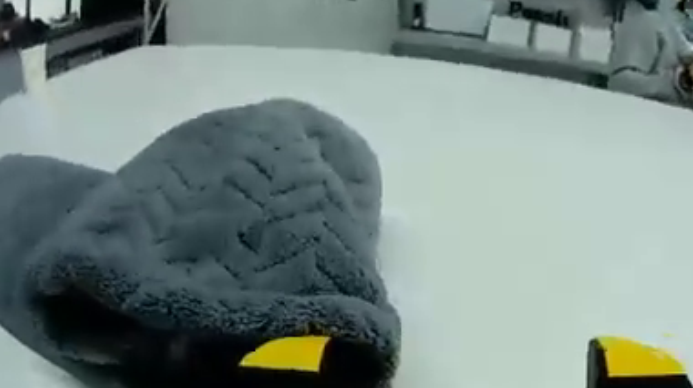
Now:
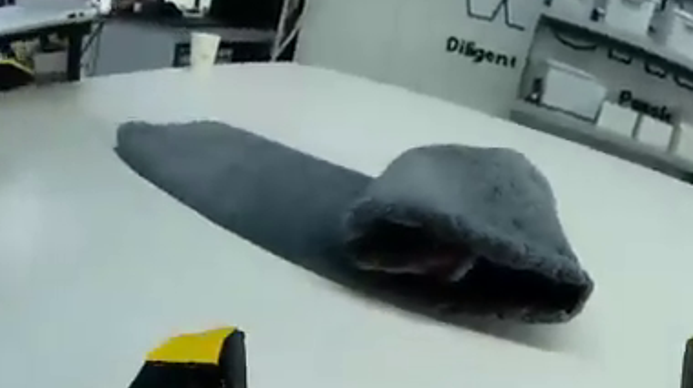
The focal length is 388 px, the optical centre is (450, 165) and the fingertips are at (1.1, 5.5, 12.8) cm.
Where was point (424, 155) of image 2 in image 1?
[163, 141]
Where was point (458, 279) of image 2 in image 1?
[178, 362]
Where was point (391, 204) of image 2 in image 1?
[37, 266]
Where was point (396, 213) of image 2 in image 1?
[44, 278]
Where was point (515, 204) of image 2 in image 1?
[254, 201]
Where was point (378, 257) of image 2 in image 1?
[69, 342]
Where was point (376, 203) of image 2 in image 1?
[33, 264]
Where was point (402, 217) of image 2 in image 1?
[49, 284]
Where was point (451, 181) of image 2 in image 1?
[153, 187]
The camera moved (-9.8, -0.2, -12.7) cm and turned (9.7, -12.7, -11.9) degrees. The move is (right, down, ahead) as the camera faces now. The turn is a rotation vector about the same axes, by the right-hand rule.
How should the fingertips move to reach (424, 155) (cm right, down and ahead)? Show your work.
Match in image 1: (163, 141)
Lens distortion: too large to triangulate
Estimated depth ~ 34.2 cm
Right of the camera = (x - centre x) * depth / focal length = (424 - 450) * 34.2 / 388 = -2.3 cm
Down from the camera = (y - centre y) * depth / focal length = (155 - 165) * 34.2 / 388 = -0.9 cm
Offset = (right, down, depth) - fingertips = (-2.3, -0.9, 34.2) - (1.1, 5.5, 12.8) = (-3.4, -6.4, 21.4) cm
Between the fingers? no
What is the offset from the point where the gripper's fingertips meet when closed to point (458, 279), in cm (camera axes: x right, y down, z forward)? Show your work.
Match in image 1: (178, 362)
Lens distortion: too large to triangulate
Estimated depth ~ 24.9 cm
Right of the camera ~ 0.5 cm
Down from the camera ~ 7.6 cm
Offset = (right, down, depth) - fingertips = (0.5, 7.6, 24.9) - (1.1, 5.5, 12.8) = (-0.6, 2.1, 12.1) cm
Between the fingers? no
